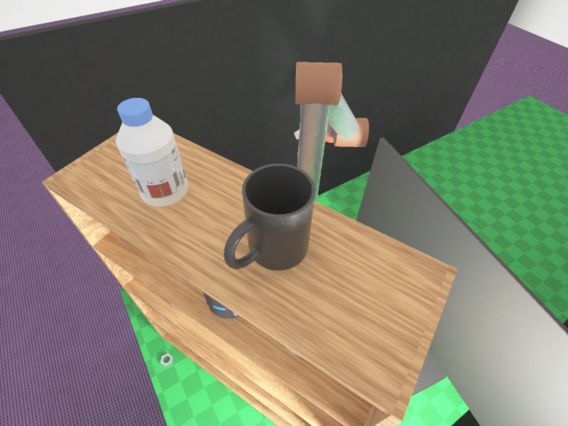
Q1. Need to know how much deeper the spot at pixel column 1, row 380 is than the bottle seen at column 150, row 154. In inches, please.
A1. 45 inches

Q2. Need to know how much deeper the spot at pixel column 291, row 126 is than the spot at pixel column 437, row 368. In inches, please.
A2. 17 inches

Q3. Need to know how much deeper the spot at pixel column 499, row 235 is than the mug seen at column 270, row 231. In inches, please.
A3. 31 inches

